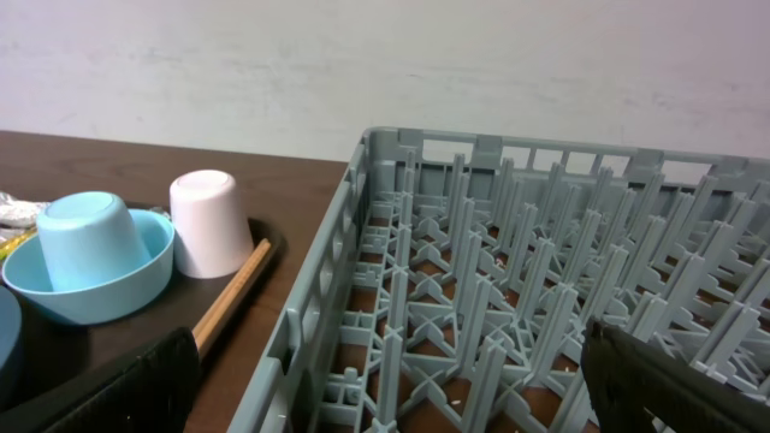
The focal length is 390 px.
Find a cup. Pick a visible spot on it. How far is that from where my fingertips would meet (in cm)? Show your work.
Where the fingertips would meet: at (380, 358), depth: about 9.5 cm
Cup: at (214, 244), depth: about 34.8 cm
Ahead = object depth - fingertip depth = 34.8 - 9.5 = 25.3 cm
Right of the fingertips: about -14.9 cm
Down from the fingertips: about -0.8 cm
Straight-line distance = sqrt(ahead^2 + right^2 + down^2) = sqrt(25.3^2 + (-14.9)^2 + (-0.8)^2) = 29.4 cm
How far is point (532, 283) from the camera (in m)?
0.307
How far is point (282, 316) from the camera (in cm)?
19.3
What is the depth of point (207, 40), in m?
0.558
